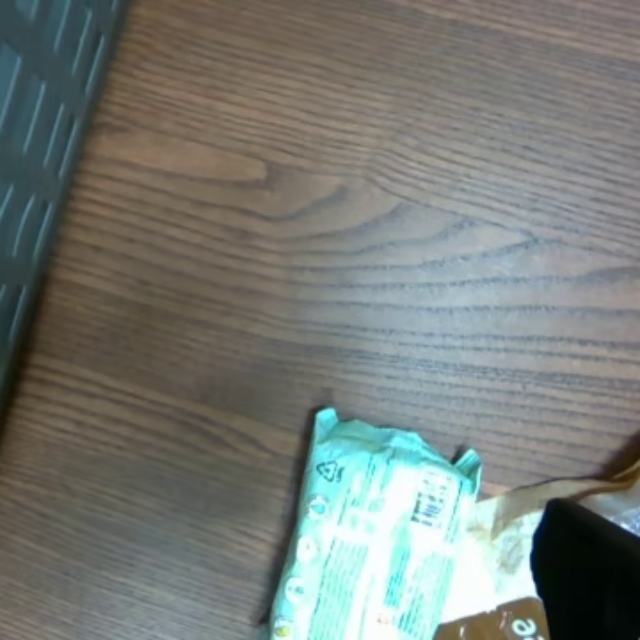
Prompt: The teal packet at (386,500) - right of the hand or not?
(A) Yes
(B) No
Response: A

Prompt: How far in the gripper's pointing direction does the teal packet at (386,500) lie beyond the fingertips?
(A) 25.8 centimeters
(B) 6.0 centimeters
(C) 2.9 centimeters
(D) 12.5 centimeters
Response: D

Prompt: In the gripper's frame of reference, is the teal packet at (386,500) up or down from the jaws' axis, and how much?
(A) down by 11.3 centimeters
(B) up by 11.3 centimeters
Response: A

